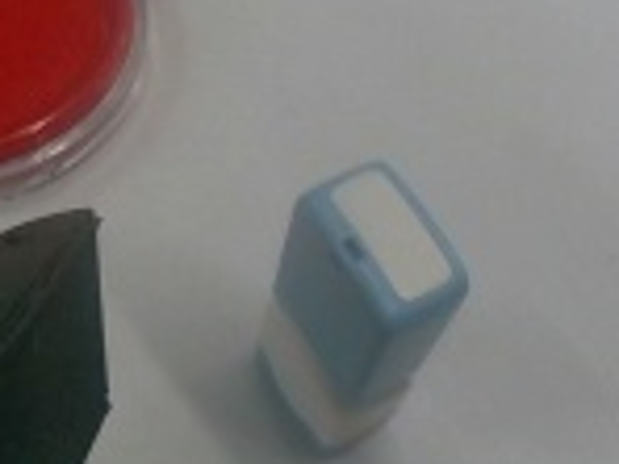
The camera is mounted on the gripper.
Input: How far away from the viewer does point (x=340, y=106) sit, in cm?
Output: approx. 20.0 cm
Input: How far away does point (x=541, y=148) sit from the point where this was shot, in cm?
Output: approx. 20.1 cm
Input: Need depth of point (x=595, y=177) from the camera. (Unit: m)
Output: approx. 0.199 m
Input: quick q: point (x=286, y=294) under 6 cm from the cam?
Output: no
